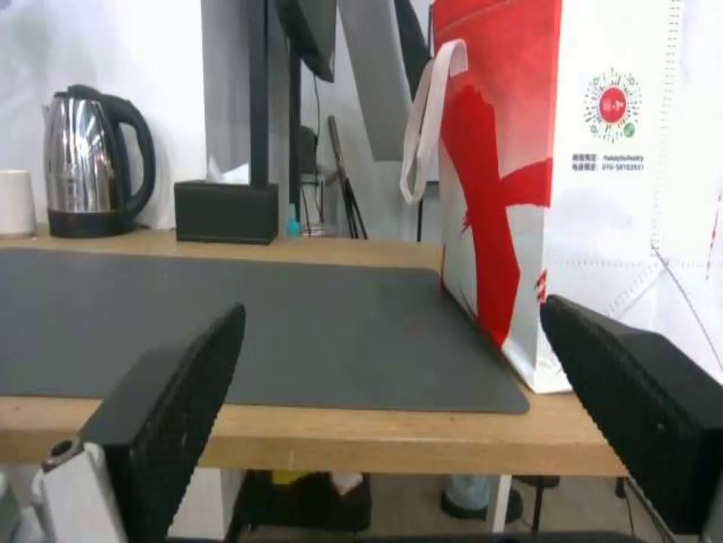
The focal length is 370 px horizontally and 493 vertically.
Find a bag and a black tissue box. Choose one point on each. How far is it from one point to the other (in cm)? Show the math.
Bag: pixel (571, 153), depth ≈ 29.8 cm
Black tissue box: pixel (215, 212), depth ≈ 79.2 cm
Difference in the image plane ≈ 49.0 cm
Depth difference = 79.2 − 29.8 = 49.4 cm
Total distance = √(difference in the image plane² + depth difference²) = √(49.0² + 49.4²) = 69.6 cm
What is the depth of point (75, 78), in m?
0.847
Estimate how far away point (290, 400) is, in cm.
30.4
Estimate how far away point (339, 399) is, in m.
0.309
